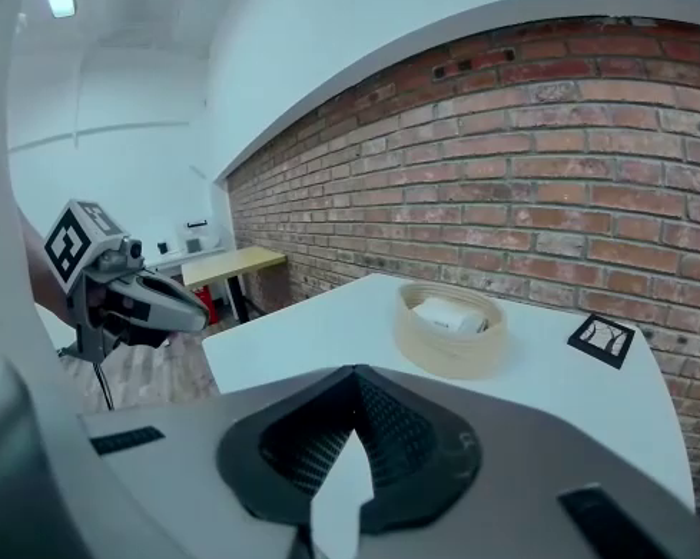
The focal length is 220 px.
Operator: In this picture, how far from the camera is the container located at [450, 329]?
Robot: 10.9 inches.
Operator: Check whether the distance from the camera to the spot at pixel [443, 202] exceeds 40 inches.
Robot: No.
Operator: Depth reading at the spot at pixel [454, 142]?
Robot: 18.8 inches.
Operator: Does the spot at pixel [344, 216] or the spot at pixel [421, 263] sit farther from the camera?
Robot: The spot at pixel [344, 216].
